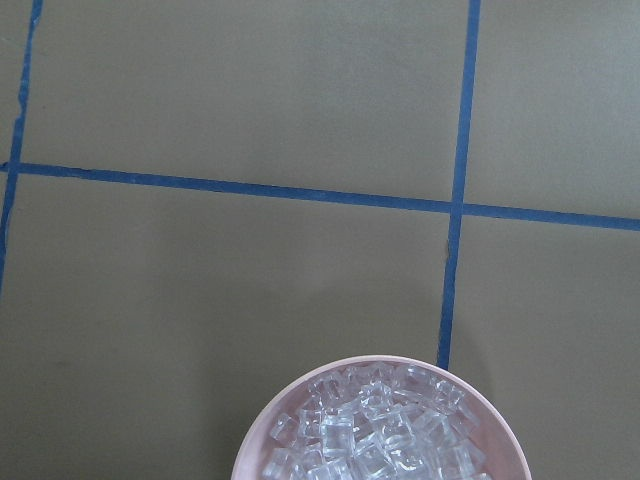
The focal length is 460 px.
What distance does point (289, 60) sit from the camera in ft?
1.38

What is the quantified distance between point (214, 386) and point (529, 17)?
0.43 m

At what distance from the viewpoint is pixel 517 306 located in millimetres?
403

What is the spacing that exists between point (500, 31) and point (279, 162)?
23.1cm

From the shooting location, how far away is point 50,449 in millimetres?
410

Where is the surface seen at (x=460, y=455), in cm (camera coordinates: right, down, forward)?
(10.1, 15.8, 33.6)

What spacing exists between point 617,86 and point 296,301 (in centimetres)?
34.3

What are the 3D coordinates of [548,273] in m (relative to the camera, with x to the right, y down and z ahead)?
(0.198, 0.031, 0.404)

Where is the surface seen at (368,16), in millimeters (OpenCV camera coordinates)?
(43, -202, 420)

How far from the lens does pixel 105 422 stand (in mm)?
409

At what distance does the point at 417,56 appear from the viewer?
0.42m

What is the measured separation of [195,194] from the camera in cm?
41.7

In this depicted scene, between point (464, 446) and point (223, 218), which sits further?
point (223, 218)

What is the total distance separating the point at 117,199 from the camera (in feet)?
1.38

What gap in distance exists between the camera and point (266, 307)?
0.41m

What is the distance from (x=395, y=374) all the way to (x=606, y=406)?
7.90 inches

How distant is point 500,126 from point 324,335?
24.2 centimetres

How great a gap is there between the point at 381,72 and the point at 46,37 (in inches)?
12.32

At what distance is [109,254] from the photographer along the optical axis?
0.42 metres

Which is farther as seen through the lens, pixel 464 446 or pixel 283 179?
pixel 283 179

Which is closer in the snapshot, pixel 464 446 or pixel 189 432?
pixel 464 446
